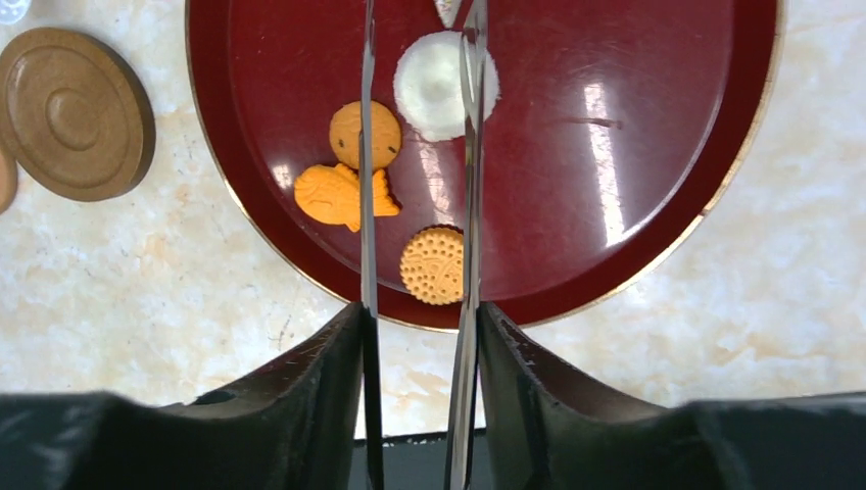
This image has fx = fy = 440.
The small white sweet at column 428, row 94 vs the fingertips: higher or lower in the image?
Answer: higher
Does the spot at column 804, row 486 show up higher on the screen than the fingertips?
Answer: no
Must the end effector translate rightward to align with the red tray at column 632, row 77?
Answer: yes
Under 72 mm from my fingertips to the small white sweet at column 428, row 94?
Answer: no
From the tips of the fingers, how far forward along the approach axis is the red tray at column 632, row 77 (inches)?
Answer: 5.6 in
